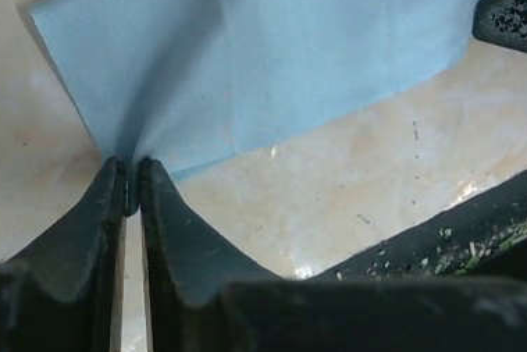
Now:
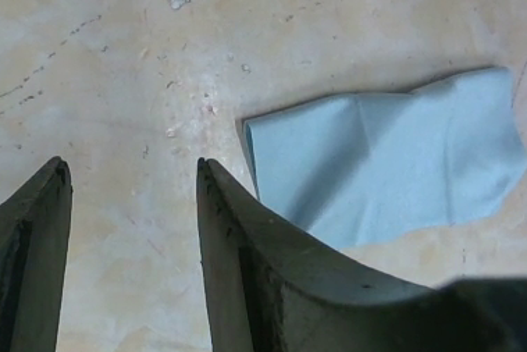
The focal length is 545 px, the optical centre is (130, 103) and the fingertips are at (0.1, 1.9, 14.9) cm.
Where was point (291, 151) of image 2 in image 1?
[112, 39]
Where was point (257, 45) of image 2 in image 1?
out of view
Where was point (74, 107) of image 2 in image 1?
out of view
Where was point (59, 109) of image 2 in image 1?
out of view
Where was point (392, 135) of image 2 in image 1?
out of view
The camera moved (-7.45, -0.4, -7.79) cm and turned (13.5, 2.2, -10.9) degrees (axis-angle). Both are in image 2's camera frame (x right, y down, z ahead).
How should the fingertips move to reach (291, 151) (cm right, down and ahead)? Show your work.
In image 1: (112, 39)
Lens distortion: small
Corrected for the turn = (112, 39) rotated by (-13.5, -2.2, 10.9) degrees = (91, 163)
Parallax in x = 91 - 291 = -200 px
Pixels from centre = 91 - 130 = -39 px
Depth = (focal length * move right - pixels from centre * move ahead) / parallax = (545 * (-7.45) - (-39) * (-7.79)) / (-200) = (-4060.25 - 303.81) / (-200) = -4364.06 / (-200) = 21.8 cm
Right of the camera = (x - centre x) * depth / focal length = (291 - 130) * 21.8 / 545 = 6.4 cm
Down from the camera = (y - centre y) * depth / focal length = (151 - 103) * 21.8 / 545 = 1.9 cm
Offset = (right, down, depth) - fingertips = (6.4, 1.9, 21.8) - (0.1, 1.9, 14.9) = (6.3, 0.0, 6.9) cm
Between the fingers? no
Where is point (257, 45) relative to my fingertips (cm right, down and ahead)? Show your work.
In image 1: out of view, so can't triangulate
Depth ~ 22.1 cm
Right of the camera = (x - centre x) * depth / focal length = (257 - 130) * 22.1 / 545 = 5.1 cm
Down from the camera = (y - centre y) * depth / focal length = (45 - 103) * 22.1 / 545 = -2.4 cm
Offset = (right, down, depth) - fingertips = (5.1, -2.4, 22.1) - (0.1, 1.9, 14.9) = (5.0, -4.3, 7.2) cm
Between the fingers? no
